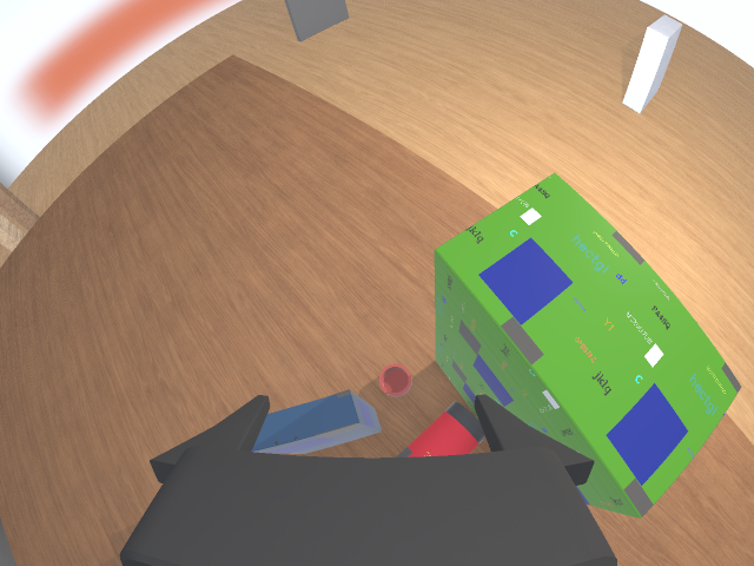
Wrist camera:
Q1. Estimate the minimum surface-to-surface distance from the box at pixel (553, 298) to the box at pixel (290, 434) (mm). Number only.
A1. 89

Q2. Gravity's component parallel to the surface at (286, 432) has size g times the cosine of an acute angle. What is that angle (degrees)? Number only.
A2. 90

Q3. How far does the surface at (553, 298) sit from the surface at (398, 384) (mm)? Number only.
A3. 265

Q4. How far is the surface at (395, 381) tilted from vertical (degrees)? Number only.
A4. 90

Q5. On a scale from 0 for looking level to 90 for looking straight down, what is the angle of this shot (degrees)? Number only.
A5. 62

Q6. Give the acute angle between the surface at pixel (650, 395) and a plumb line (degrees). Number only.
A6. 90

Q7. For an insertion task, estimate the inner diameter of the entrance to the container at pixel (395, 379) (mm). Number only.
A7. 30

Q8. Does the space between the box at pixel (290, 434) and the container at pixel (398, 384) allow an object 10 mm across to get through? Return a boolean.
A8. true

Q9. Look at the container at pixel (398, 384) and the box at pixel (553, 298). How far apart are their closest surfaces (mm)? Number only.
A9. 33

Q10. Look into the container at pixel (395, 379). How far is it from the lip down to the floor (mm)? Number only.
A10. 13

